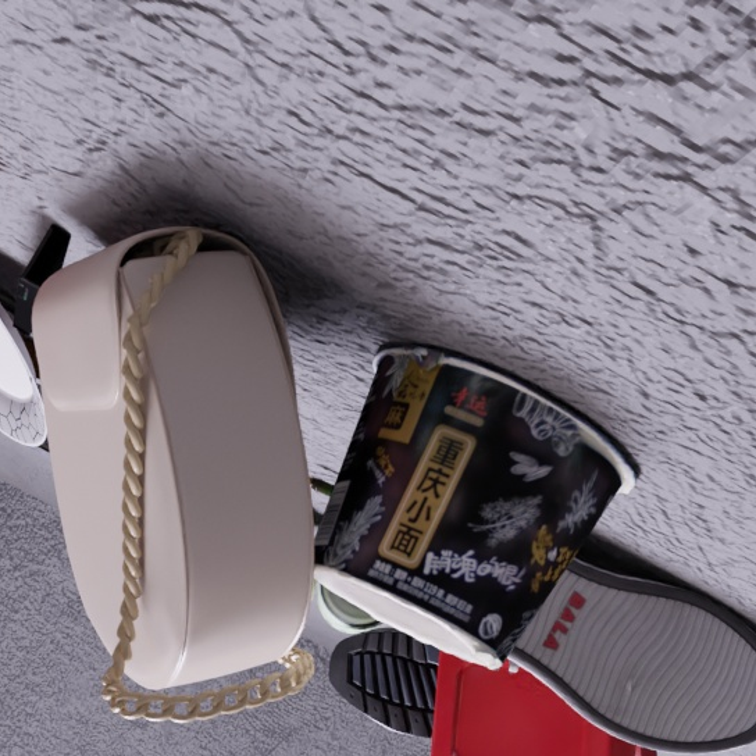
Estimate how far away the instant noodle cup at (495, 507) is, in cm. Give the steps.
Edge pixels: (373, 359), (633, 485)
True size ≈ 13.7 cm
Apparent size = √((633 - 373)² + (485 - 359)²) = 289 px
Focal length ≈ 1280 px
Distance = focal length × true size / apparent size = 1280 × 13.7 / 289 = 60.7 cm
